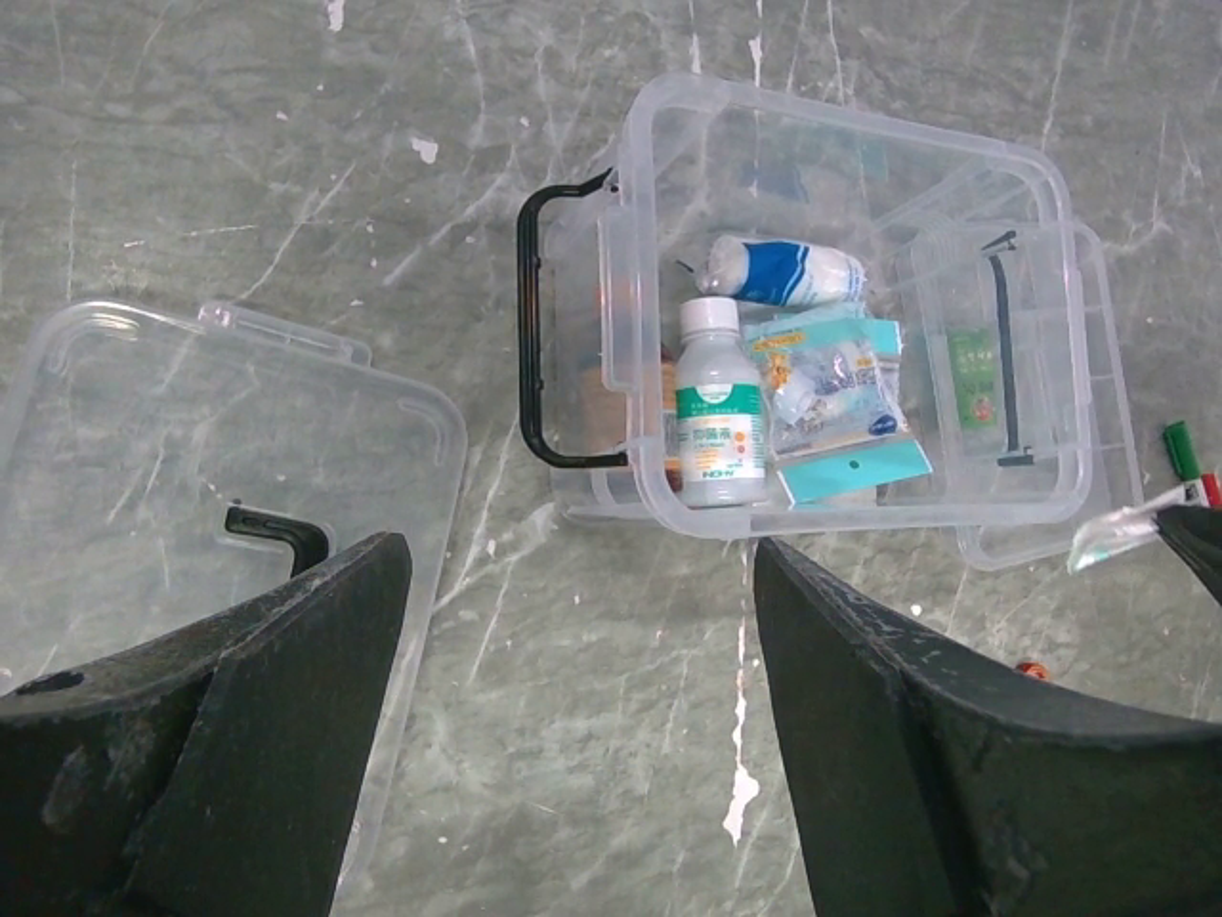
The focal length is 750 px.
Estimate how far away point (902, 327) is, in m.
0.445
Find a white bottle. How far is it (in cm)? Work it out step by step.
Position in the image: (722, 449)
Edge pixels: (678, 403), (760, 399)
Size in pixels = sqrt((760 - 678)**2 + (403 - 399)**2) = 82 px
Real size ~ 3.9 cm
Depth = focal length * real size / size in pixels = 750 * 3.9 / 82 = 35.7 cm
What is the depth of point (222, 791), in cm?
8.0
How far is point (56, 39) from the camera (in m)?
0.301
